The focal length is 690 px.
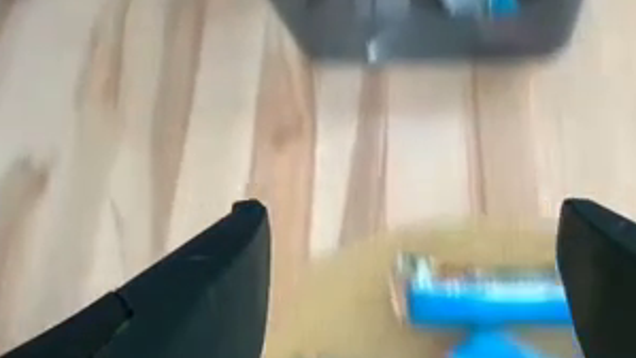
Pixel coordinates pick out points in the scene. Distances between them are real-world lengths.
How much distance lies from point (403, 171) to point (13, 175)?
0.843 ft

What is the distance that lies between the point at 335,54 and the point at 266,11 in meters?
0.072

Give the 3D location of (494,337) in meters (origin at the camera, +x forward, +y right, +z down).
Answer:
(0.340, 0.086, 0.076)

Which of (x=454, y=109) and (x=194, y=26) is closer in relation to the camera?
(x=454, y=109)

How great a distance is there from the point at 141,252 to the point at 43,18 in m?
0.221

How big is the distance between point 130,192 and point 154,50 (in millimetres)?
110

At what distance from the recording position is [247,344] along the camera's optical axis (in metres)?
0.093

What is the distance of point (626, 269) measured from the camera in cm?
8.4

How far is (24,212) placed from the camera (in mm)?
454

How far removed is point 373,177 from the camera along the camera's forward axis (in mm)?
408

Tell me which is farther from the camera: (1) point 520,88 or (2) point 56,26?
(2) point 56,26

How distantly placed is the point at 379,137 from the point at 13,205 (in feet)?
0.781

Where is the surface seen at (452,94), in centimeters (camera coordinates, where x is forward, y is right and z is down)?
(42.0, 8.3, -5.2)

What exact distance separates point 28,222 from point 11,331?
6.8 cm

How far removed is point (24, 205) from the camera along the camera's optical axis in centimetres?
45.5

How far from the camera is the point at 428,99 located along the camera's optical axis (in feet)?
1.385

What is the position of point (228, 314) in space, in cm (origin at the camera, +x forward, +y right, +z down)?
(8.3, -1.0, 1.6)

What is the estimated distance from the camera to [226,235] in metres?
0.093

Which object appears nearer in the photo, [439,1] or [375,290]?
[375,290]

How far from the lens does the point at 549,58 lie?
413 millimetres

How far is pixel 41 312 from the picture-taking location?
0.420 meters

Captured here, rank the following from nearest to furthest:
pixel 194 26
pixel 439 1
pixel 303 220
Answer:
pixel 303 220 < pixel 439 1 < pixel 194 26

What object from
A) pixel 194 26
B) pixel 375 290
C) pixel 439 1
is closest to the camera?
pixel 375 290
